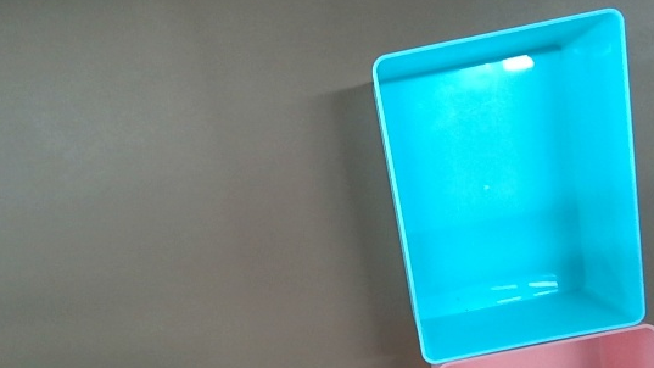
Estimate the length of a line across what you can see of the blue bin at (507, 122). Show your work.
Actual size: about 24.9 cm
Opposite edges: (396, 208), (633, 166)
Apparent size = sqrt((633 - 396)^2 + (208 - 166)^2) = 241 px
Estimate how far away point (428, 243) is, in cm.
58.0
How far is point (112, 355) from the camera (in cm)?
60.5
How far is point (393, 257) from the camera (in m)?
0.58
